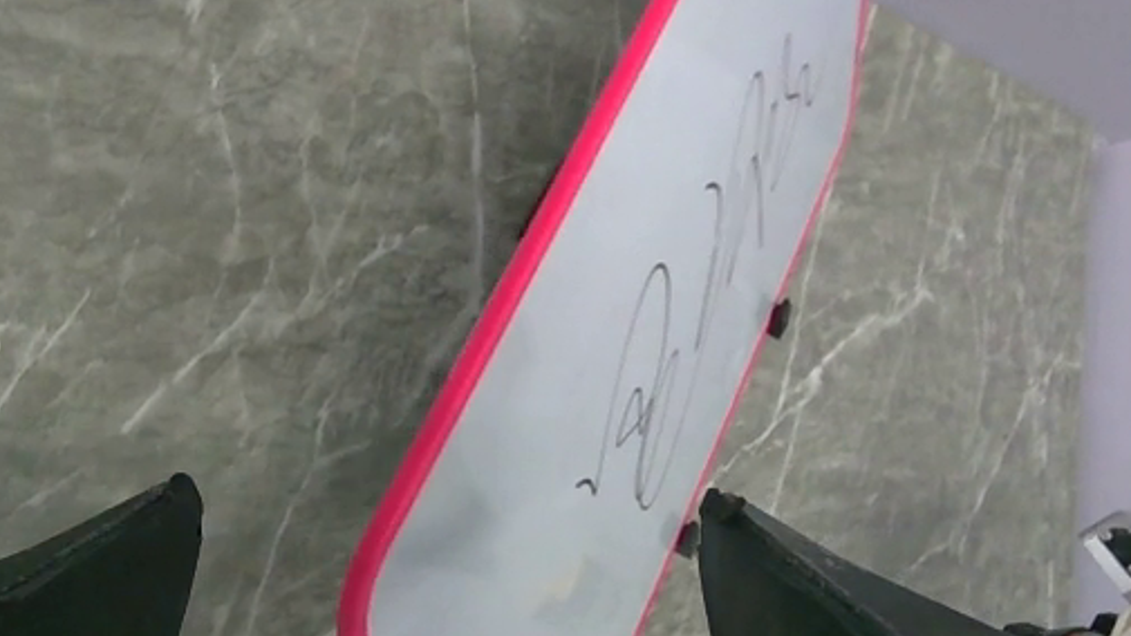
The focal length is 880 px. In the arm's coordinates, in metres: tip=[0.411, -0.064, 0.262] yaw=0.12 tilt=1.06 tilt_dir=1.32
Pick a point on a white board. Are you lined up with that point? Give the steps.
White board: pixel (511, 560)
Where the gripper would land if lowered straight down: (142, 478)
Offset right in the image ≈ 0.075 m
Offset up in the image ≈ -0.021 m
Image right, in the arm's axes = (cos(yaw), sin(yaw)) = (cos(0.12), sin(0.12)) = (0.993, 0.120)
Image up, in the arm's axes = (-sin(yaw), cos(yaw)) = (-0.120, 0.993)
Move = offset right · image right + offset up · image up = 0.075 · (0.993, 0.120) + (-0.021) · (-0.120, 0.993) = (0.077, -0.012) m
New position = tip + move = (0.411, -0.064) + (0.077, -0.012) = (0.488, -0.076) m
Length of the move = √(0.077² + (-0.012)²) = 0.078 m
Lined up (within 0.02 m)? 0.078 ≥ 0.02, so no
